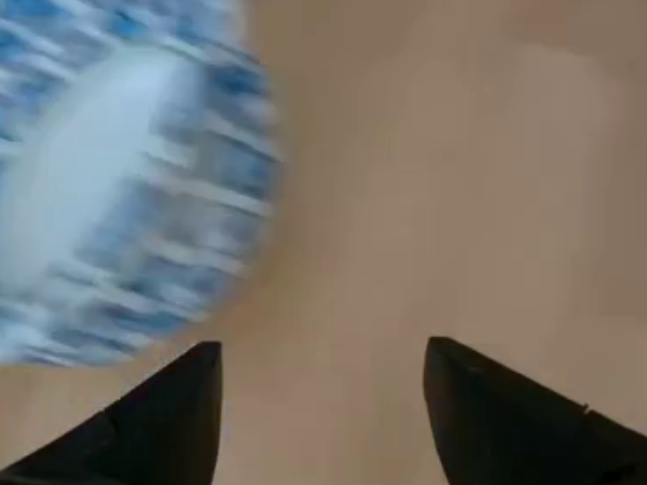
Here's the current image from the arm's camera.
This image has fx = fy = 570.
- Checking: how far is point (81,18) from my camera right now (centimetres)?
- 25.7 centimetres.
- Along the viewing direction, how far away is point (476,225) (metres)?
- 0.283 metres.
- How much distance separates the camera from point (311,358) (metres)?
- 0.270 metres.
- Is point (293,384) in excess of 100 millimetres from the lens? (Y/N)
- Y.
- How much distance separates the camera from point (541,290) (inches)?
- 10.7 inches.
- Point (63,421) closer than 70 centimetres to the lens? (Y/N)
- Y.
